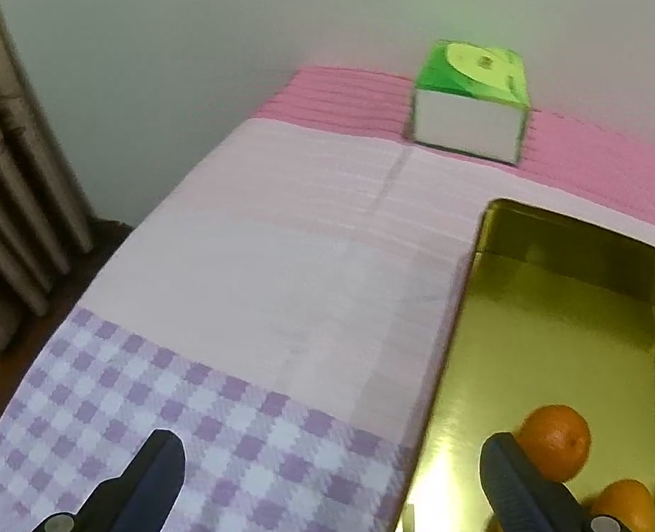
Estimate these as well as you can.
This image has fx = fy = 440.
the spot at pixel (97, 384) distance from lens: 9 inches
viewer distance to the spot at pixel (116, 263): 11 inches
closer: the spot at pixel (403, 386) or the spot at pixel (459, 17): the spot at pixel (403, 386)
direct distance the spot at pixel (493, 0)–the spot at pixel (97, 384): 18 inches
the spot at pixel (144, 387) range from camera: 9 inches
